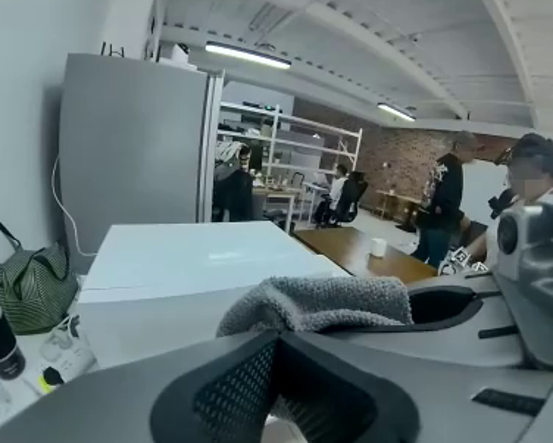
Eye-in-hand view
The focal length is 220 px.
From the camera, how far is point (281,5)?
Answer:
About 1.593 m
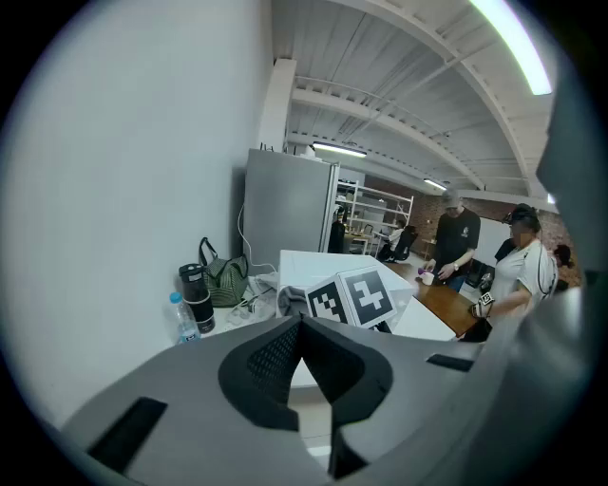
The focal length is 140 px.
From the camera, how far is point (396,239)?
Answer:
About 3.139 m
